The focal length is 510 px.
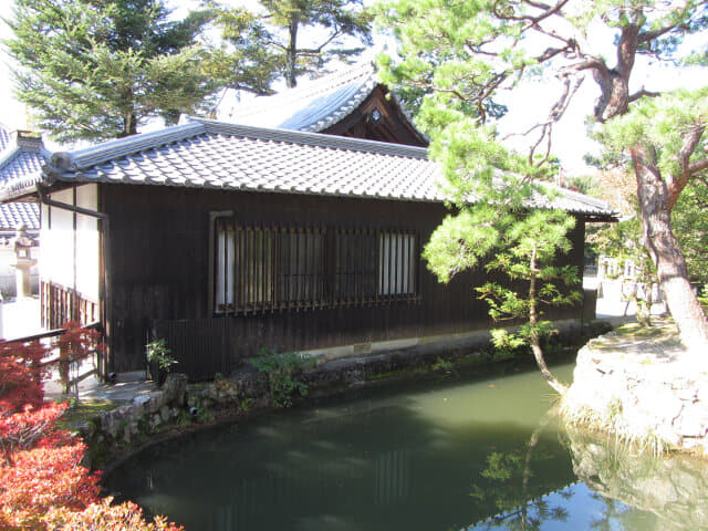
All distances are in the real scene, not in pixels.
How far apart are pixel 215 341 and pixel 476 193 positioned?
14.1ft

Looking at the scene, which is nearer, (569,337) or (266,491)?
(266,491)

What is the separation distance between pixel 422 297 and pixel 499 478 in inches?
180

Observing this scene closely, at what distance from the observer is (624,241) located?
413 inches

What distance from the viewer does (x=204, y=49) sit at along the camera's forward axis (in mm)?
24094

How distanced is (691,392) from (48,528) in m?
7.02

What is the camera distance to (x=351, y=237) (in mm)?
9117

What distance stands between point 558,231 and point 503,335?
193 centimetres

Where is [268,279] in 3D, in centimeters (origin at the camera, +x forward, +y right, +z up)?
(819, -137, -22)

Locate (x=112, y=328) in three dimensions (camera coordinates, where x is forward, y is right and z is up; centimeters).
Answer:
(696, -328, -85)

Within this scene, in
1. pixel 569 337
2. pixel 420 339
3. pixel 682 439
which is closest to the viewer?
pixel 682 439

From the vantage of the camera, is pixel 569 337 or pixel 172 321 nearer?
pixel 172 321

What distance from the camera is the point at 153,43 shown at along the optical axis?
20.9m

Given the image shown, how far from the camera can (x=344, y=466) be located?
20.3 ft

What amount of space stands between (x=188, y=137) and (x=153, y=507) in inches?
233

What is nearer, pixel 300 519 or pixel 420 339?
pixel 300 519

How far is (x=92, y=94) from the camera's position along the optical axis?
19.0 meters

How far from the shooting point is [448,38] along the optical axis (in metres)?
7.16

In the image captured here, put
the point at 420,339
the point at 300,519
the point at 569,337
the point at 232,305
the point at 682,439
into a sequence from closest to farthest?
the point at 300,519, the point at 682,439, the point at 232,305, the point at 420,339, the point at 569,337

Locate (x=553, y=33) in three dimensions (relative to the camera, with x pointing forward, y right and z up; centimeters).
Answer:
(750, 292, 339)

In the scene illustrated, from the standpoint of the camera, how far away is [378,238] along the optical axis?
9500 millimetres

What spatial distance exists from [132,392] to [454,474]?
4170 mm

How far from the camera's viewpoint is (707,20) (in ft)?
23.9
